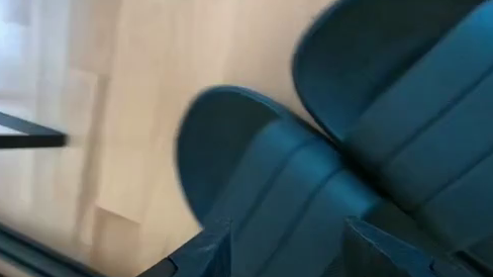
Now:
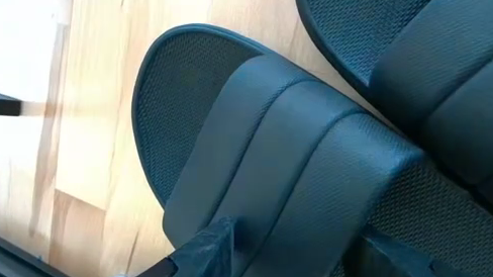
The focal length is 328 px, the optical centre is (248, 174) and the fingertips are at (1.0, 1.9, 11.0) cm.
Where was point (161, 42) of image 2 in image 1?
[200, 99]
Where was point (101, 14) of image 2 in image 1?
[137, 70]
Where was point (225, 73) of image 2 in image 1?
[252, 126]
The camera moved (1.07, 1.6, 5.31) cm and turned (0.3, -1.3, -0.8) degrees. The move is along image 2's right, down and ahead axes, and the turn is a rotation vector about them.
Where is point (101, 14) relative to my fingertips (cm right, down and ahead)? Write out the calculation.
Same point in image 1: (137, 70)
Lens distortion: small
Without the rotation = (137, 70) rotated by (-0.3, 1.3, 0.8) degrees = (147, 71)
Parallax in y = 71 - 14 = 57 px
Pixels from centre = 71 - 174 = -103 px
Depth = (focal length · move down - pixels from centre · move ahead) / parallax = (328 · 1.6 - (-103) · 5.31) / 57 = (524.8 - (-546.93)) / 57 = 1071.73 / 57 = 18.8 cm
Right of the camera = (x - centre x) · depth / focal length = (101 - 248) · 18.8 / 328 = -8.4 cm
Down from the camera = (y - centre y) · depth / focal length = (14 - 174) · 18.8 / 328 = -9.2 cm
Offset = (right, down, depth) - fingertips = (-8.4, -9.2, 18.8) - (1.0, 1.9, 11.0) = (-9.4, -11.1, 7.8) cm
Would the fingertips close on that exact spot? no
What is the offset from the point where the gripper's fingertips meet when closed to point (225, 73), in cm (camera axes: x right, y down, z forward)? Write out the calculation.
Same point in image 1: (252, 126)
Lens distortion: small
Without the rotation = (252, 126) rotated by (-0.3, 1.3, 0.8) degrees = (260, 128)
Parallax in y = 128 - 73 = 55 px
Pixels from centre = 128 - 174 = -46 px
Depth = (focal length · move down - pixels from centre · move ahead) / parallax = (328 · 1.6 - (-46) · 5.31) / 55 = (524.8 - (-244.26)) / 55 = 769.06 / 55 = 14.0 cm
Right of the camera = (x - centre x) · depth / focal length = (225 - 248) · 14.0 / 328 = -1.0 cm
Down from the camera = (y - centre y) · depth / focal length = (73 - 174) · 14.0 / 328 = -4.3 cm
Offset = (right, down, depth) - fingertips = (-1.0, -4.3, 14.0) - (1.0, 1.9, 11.0) = (-2.0, -6.2, 3.0) cm
Would the fingertips close on that exact spot? no
